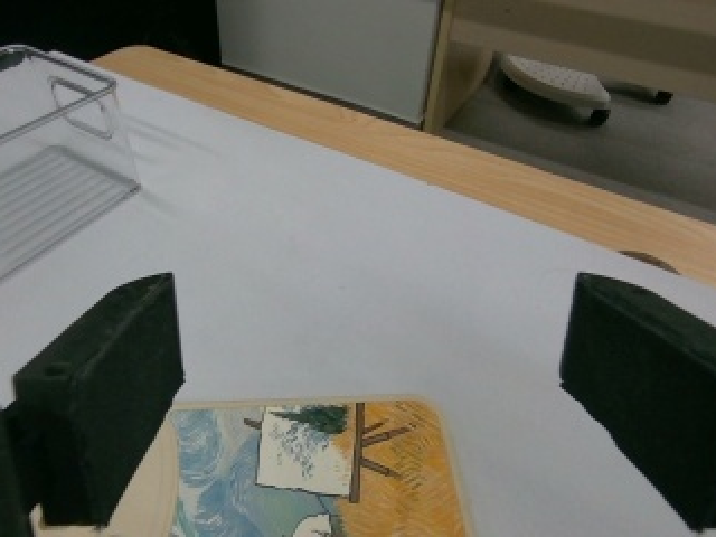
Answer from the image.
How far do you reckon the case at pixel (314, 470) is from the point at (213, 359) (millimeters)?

About 78 millimeters.

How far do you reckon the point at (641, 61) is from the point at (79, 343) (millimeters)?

About 1377 millimeters.

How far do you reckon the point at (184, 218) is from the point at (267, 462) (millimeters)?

About 175 millimeters.

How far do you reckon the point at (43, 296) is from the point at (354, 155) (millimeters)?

About 249 millimeters.

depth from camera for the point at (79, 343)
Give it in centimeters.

About 6.9 centimeters.

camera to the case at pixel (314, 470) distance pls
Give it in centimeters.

About 18.9 centimeters.

